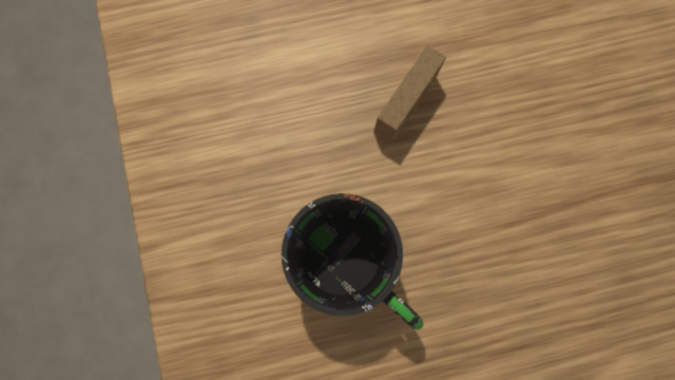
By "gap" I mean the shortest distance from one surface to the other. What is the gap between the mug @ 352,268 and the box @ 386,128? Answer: 6.9 cm
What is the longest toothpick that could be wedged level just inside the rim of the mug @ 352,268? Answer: 7.8 cm
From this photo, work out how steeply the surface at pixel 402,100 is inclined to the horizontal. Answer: 0 degrees
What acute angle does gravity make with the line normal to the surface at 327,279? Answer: 0 degrees
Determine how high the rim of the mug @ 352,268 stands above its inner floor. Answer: 8.3 cm
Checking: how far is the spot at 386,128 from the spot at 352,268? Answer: 12.3 cm
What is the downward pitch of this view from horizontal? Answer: 81 degrees
